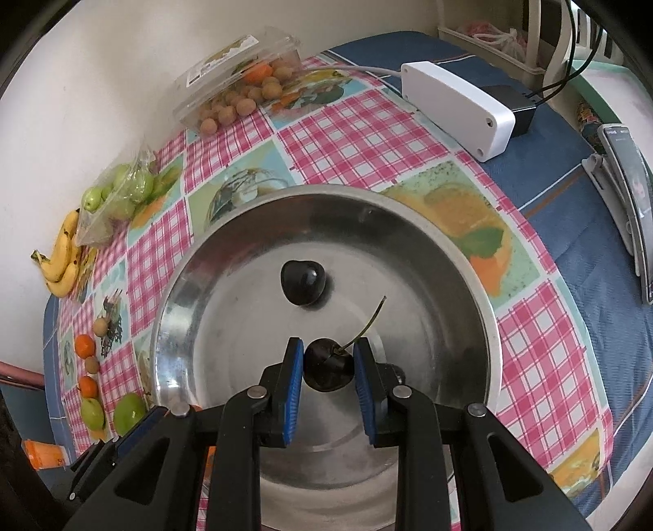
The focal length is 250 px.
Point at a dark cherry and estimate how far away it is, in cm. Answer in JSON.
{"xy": [302, 277], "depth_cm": 15.2}
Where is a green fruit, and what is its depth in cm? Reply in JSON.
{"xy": [130, 410], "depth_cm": 16.4}
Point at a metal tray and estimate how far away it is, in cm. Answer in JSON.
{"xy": [225, 321], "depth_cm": 18.3}
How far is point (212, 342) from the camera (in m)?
0.181
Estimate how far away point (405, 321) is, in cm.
14.6
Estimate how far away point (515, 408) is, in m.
0.107
